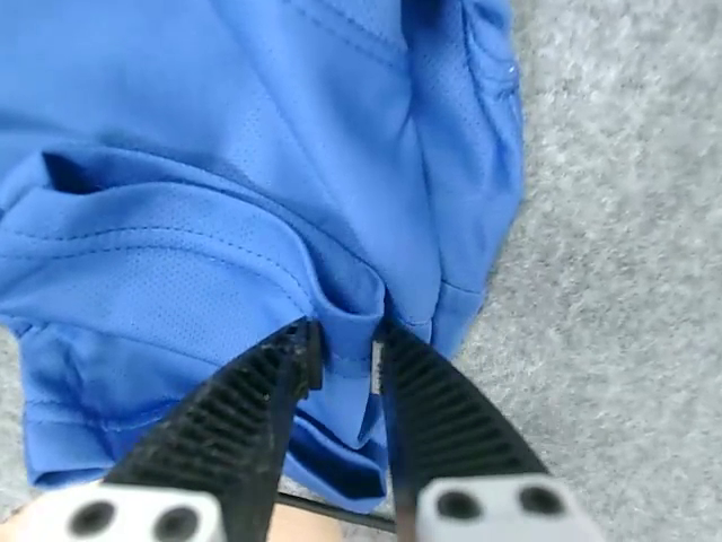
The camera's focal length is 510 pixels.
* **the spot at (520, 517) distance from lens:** 7 cm
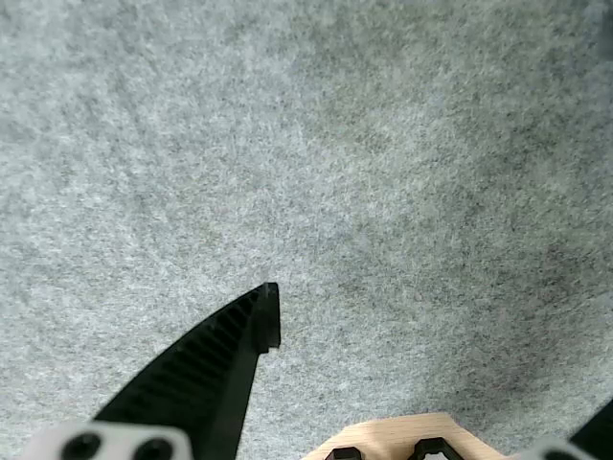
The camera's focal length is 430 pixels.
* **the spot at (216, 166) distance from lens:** 16 cm
